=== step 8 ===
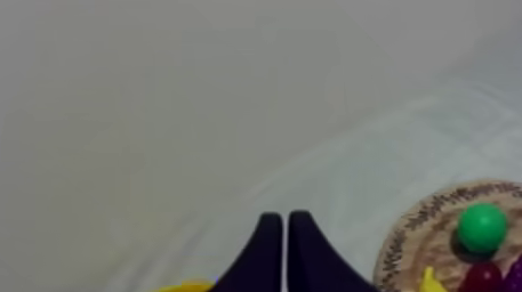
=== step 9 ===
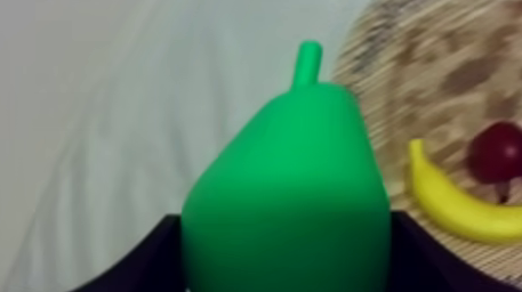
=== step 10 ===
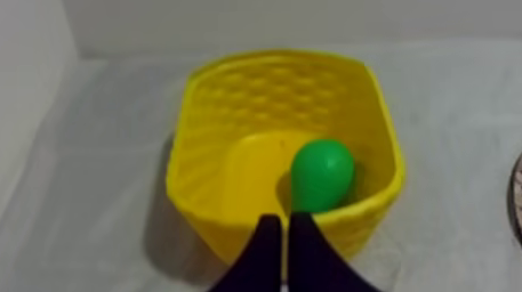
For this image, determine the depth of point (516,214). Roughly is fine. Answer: 0.41 m or so.
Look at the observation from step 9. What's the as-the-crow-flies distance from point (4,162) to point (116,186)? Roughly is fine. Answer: Straight line: 0.14 m.
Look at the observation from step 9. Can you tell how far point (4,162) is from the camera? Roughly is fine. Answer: That's 0.45 m.
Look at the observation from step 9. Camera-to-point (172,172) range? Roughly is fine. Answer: Estimated at 0.46 m.
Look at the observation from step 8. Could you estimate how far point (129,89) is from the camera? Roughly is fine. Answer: Approximately 0.61 m.
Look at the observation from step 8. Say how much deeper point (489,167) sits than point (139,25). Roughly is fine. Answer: About 0.09 m.
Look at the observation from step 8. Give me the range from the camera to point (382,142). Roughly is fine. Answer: 0.78 m or so.
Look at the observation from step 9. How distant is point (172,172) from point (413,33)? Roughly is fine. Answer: approx 0.28 m
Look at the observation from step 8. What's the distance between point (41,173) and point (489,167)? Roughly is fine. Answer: It comes to 0.71 m.
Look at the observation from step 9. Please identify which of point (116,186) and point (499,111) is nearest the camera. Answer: The closer one is point (499,111).
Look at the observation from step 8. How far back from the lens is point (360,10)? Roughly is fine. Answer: Its depth is about 0.74 m.
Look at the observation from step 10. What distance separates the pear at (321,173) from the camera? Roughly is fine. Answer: It's roughly 0.42 m from the lens.
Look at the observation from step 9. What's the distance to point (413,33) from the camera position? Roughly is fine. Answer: It's roughly 0.38 m from the lens.
